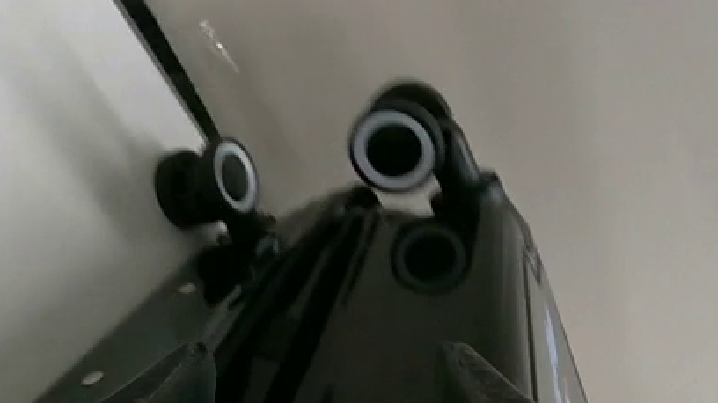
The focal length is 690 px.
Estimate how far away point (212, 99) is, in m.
0.520
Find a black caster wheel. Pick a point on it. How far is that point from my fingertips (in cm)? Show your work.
Where the fingertips would meet: at (310, 361), depth ~ 14.9 cm
Black caster wheel: at (208, 187), depth ~ 42.5 cm
Forward = object depth - fingertip depth = 42.5 - 14.9 = 27.6 cm
Right of the fingertips ~ -7.3 cm
Down from the fingertips ~ -7.7 cm
Total distance = sqrt(forward**2 + right**2 + down**2) = sqrt(27.6**2 + (-7.3)**2 + (-7.7)**2) = 29.6 cm
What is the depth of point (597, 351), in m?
0.672
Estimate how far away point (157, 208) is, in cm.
46.6
